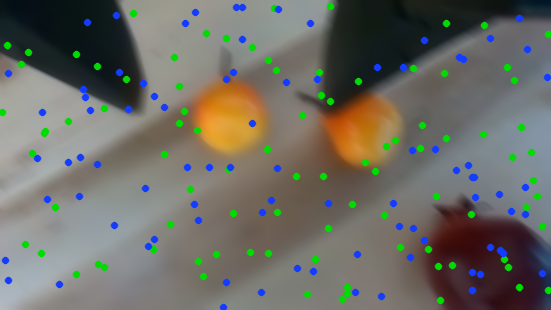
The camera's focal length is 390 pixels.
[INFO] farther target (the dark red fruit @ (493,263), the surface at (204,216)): the surface at (204,216)
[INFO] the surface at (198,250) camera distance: 17.6cm
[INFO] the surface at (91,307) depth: 17.0cm
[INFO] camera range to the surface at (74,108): 18.6cm
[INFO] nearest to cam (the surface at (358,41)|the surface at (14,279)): the surface at (358,41)
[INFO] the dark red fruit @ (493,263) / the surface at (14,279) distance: 20.3cm
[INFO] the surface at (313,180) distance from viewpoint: 18.2cm
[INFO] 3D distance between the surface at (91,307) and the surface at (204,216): 6.5cm
